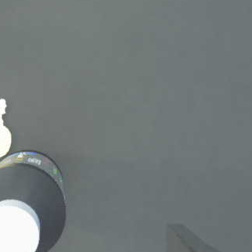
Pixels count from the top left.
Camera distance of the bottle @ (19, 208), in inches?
approx. 6.9 inches
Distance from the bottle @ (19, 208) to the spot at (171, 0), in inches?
approx. 8.4 inches
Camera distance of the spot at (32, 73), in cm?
approx. 29.6 centimetres
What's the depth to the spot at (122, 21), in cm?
approx. 30.7 centimetres
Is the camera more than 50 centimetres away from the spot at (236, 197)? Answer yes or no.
no
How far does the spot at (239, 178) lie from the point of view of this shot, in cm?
approx. 33.0 centimetres
